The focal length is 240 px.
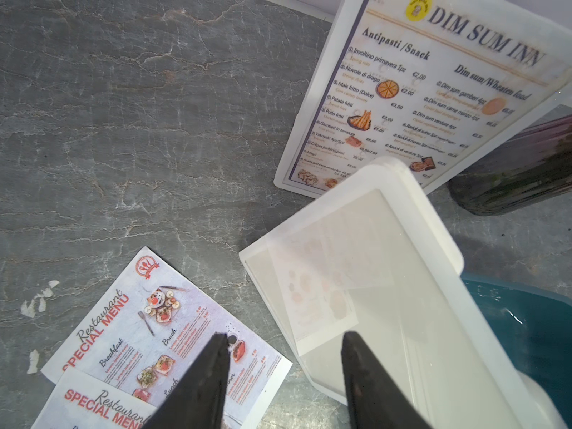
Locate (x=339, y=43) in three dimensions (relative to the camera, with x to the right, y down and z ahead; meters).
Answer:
(0.036, -0.108, 0.162)

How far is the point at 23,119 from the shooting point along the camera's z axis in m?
0.259

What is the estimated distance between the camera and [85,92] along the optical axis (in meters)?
0.278

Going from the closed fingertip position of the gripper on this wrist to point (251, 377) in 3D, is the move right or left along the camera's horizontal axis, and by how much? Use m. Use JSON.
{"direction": "left", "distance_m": 0.037}

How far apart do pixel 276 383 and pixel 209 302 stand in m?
0.114

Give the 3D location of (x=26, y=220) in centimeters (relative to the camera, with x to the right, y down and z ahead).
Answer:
(-27.0, 0.6, 24.5)

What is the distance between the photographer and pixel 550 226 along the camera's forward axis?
411 mm

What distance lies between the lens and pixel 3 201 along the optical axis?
0.243 metres

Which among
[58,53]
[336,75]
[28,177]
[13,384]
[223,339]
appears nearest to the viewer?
[223,339]

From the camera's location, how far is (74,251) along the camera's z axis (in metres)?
0.250

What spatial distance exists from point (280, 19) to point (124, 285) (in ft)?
1.292

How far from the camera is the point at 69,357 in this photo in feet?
0.771

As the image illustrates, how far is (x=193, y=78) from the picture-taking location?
0.311 m

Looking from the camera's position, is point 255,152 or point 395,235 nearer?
point 395,235

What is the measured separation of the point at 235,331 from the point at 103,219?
18.7 centimetres

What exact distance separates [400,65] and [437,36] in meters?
0.024

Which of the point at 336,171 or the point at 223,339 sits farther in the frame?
the point at 336,171

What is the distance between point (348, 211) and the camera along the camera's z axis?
125 millimetres

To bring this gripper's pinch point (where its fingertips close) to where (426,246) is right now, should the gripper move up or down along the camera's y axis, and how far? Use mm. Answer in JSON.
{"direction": "up", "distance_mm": 37}

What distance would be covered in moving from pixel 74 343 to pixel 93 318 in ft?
0.084

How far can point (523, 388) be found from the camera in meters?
0.098

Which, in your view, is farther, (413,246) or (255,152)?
(255,152)

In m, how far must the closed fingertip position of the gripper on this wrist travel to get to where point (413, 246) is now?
0.068

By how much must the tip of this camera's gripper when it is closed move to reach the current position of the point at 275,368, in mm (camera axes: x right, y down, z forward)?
(-10, 115, 181)

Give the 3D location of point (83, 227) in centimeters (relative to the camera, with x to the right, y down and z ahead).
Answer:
(-21.9, 1.3, 25.5)

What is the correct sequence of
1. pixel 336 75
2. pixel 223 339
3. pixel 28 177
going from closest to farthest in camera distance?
pixel 223 339 < pixel 336 75 < pixel 28 177

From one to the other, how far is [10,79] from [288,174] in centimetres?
32.9
